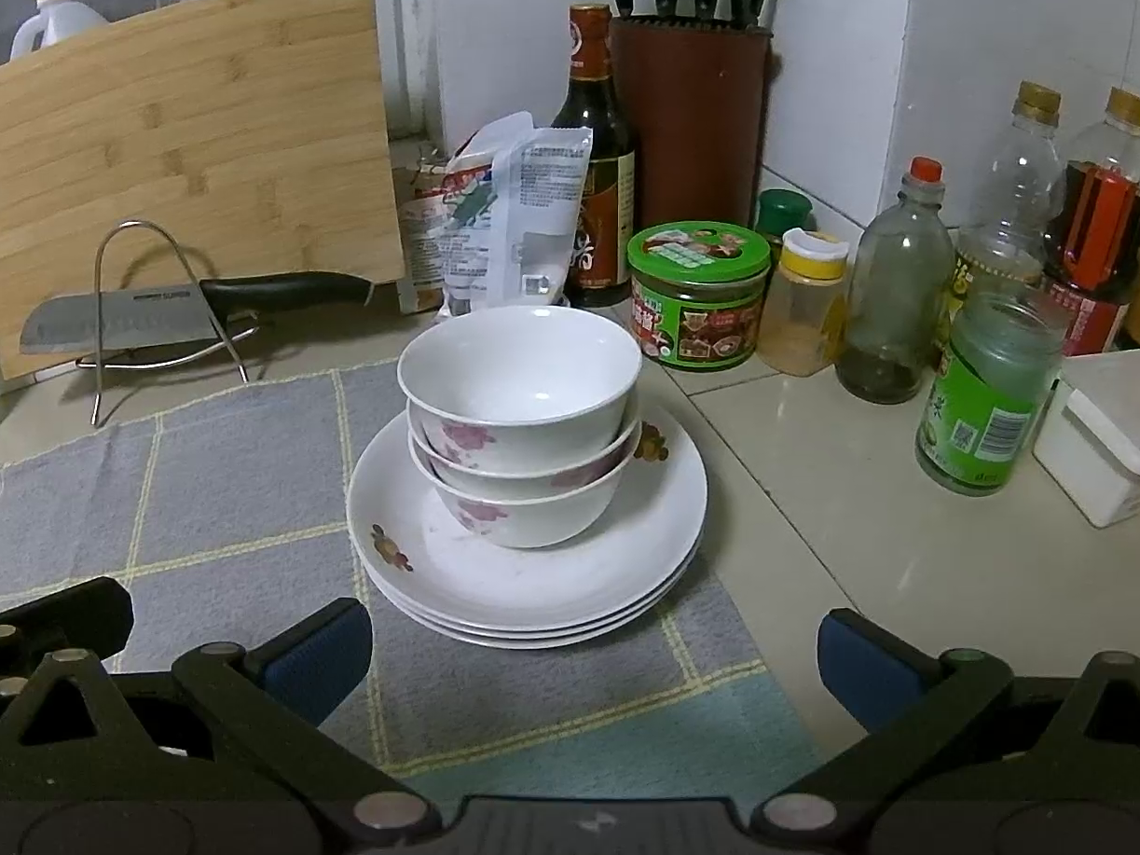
Input: Now determine: the knife block or the grey checked mat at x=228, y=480, which is farther from the camera? Use a full sentence.
Output: Between the knife block and the grey checked mat, the greater distance from the camera belongs to the knife block.
Input: Checking: how far is the green jar from my camera right now? Use a full sentence.
Output: Seen from the camera, the green jar lies at a depth of 35 centimetres.
Input: Verify: width of the green tin > 20 centimetres? Yes or no?
Output: No
Input: The green tin — depth? Use a full sentence.
Output: The green tin lies at roughly 45 centimetres from the camera.
